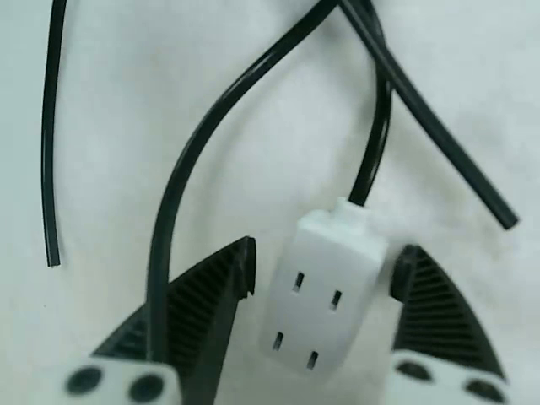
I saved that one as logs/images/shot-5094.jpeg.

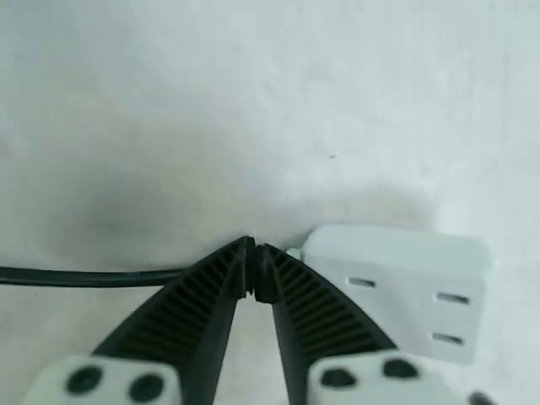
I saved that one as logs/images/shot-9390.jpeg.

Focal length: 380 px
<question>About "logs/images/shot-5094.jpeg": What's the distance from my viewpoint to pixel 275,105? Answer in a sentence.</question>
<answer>It's roughly 13.9 centimetres from the lens.</answer>
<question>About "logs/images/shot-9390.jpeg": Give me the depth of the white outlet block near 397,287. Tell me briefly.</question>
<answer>11.5 centimetres, roughly.</answer>
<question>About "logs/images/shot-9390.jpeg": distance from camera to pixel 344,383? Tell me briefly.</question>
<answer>Roughly 7.7 centimetres from the viewpoint.</answer>
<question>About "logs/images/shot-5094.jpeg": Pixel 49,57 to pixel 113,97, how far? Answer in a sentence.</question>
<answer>They're about 4.7 centimetres apart.</answer>
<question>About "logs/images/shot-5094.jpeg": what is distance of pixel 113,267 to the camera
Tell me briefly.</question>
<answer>Estimated at 18.7 centimetres.</answer>
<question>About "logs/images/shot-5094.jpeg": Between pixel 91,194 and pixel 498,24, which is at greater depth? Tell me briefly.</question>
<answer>Farther: pixel 91,194</answer>
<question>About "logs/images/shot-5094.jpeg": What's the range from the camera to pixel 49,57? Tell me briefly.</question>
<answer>Roughly 18.5 centimetres.</answer>
